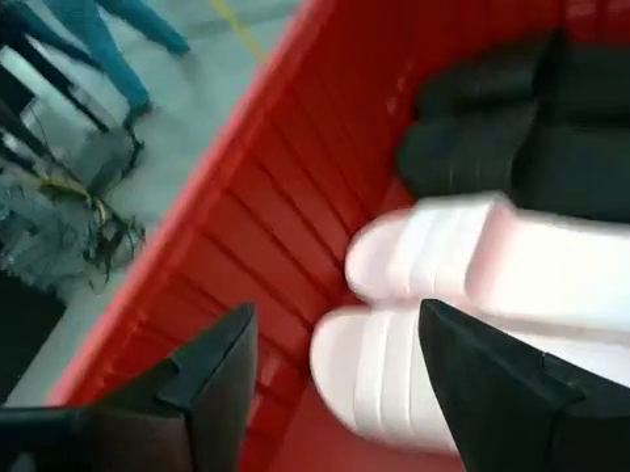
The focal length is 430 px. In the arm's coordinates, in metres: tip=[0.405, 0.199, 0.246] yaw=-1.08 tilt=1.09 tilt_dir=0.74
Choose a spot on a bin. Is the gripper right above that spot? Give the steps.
Bin: pixel (294, 181)
Going straight down, the gripper lands at: (465, 469)
Gap right in the image ≈ -0.067 m
Gap up in the image ≈ 0.189 m
Image right, in the arm's axes = (cos(yaw), sin(yaw)) = (cos(-1.08), sin(-1.08)) = (0.471, -0.882)
Image up, in the arm's axes = (-sin(yaw), cos(yaw)) = (0.882, 0.471)
Move = gap right * image right + gap up * image up = -0.067 * (0.471, -0.882) + 0.189 * (0.882, 0.471) = (0.135, 0.148) m
New position = tip + move = (0.405, 0.199) + (0.135, 0.148) = (0.540, 0.347) m
Distance to move = sqrt(0.135^2 + 0.148^2) = 0.200 m
Lined up (within 0.02 m)? 0.200 >= 0.02, so no
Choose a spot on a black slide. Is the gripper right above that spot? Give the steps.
Black slide: pixel (609, 85)
Going straight down, the gripper lands at: (465, 469)
Gap right in the image ≈ 0.188 m
Gap up in the image ≈ 0.274 m
Image right, in the arm's axes = (cos(yaw), sin(yaw)) = (cos(-1.08), sin(-1.08)) = (0.471, -0.882)
Image up, in the arm's axes = (-sin(yaw), cos(yaw)) = (0.882, 0.471)
Move = gap right * image right + gap up * image up = 0.188 * (0.471, -0.882) + 0.274 * (0.882, 0.471) = (0.330, -0.037) m
New position = tip + move = (0.405, 0.199) + (0.330, -0.037) = (0.735, 0.162) m
Distance to move = sqrt(0.330^2 + (-0.037)^2) = 0.332 m
Lined up (within 0.02 m)? 0.332 >= 0.02, so no
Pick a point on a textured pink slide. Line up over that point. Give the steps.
Textured pink slide: pixel (526, 268)
Going straight down, the gripper lands at: (465, 469)
Gap right in the image ≈ 0.074 m
Gap up in the image ≈ 0.124 m
Image right, in the arm's axes = (cos(yaw), sin(yaw)) = (cos(-1.08), sin(-1.08)) = (0.471, -0.882)
Image up, in the arm's axes = (-sin(yaw), cos(yaw)) = (0.882, 0.471)
Move = gap right * image right + gap up * image up = 0.074 * (0.471, -0.882) + 0.124 * (0.882, 0.471) = (0.144, -0.007) m
New position = tip + move = (0.405, 0.199) + (0.144, -0.007) = (0.549, 0.192) m
Distance to move = sqrt(0.144^2 + (-0.007)^2) = 0.144 m
Lined up to begin with (within 0.02 m)? 0.144 >= 0.02, so no
